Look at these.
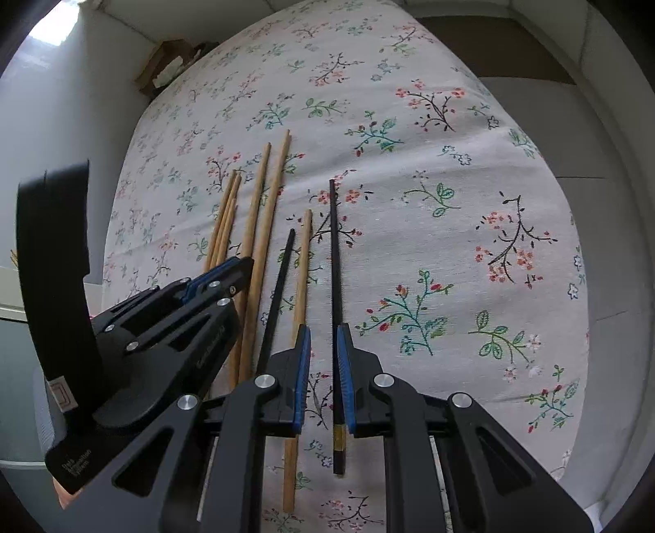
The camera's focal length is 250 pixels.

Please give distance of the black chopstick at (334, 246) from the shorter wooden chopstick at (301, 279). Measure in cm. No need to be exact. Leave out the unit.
3
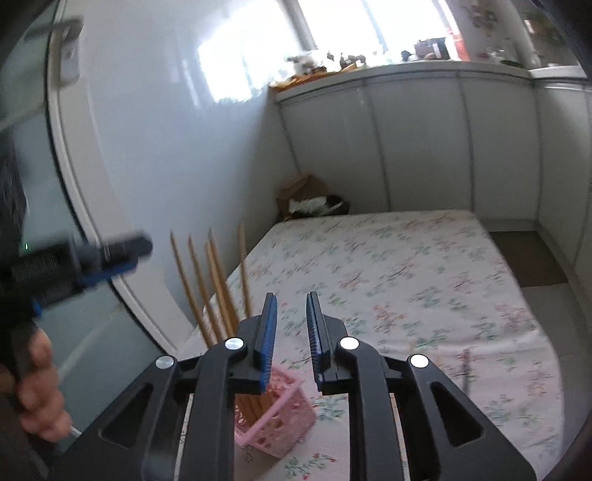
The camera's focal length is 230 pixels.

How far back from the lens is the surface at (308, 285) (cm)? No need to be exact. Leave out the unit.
42
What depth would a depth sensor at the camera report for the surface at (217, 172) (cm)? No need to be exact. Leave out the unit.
63
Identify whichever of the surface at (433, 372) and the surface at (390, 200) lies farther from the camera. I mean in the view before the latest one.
surface at (390, 200)
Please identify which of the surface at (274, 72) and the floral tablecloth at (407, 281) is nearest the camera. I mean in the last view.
floral tablecloth at (407, 281)
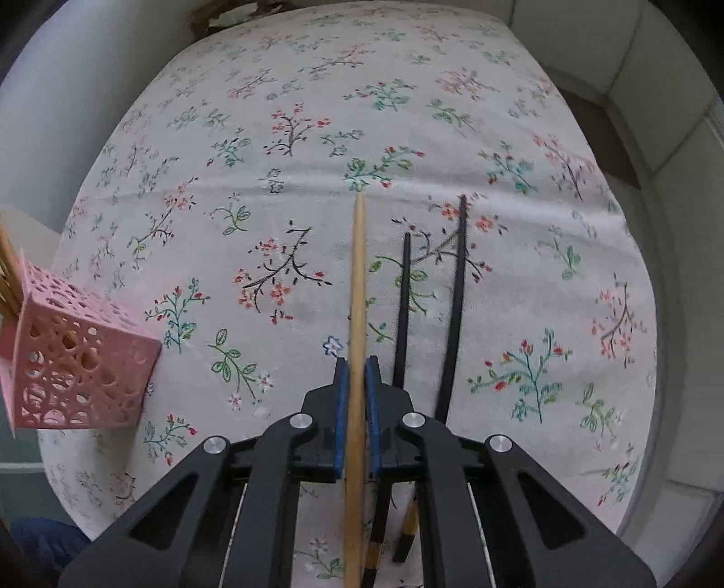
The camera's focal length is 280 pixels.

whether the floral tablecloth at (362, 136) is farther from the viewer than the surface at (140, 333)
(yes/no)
Yes.
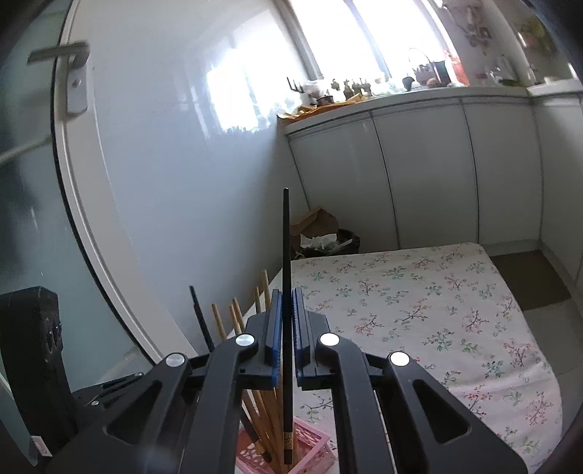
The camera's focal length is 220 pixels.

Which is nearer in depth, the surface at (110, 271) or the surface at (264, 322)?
surface at (264, 322)
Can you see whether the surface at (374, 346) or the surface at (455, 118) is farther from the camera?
surface at (455, 118)
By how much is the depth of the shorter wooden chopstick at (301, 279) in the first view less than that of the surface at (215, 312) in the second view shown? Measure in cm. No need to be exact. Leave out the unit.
26
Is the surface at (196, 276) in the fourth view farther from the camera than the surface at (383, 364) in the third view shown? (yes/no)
Yes.
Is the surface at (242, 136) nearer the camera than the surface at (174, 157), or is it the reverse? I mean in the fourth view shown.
surface at (174, 157)
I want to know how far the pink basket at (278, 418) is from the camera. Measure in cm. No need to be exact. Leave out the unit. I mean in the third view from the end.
15
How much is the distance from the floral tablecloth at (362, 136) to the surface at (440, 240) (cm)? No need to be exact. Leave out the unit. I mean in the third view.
9
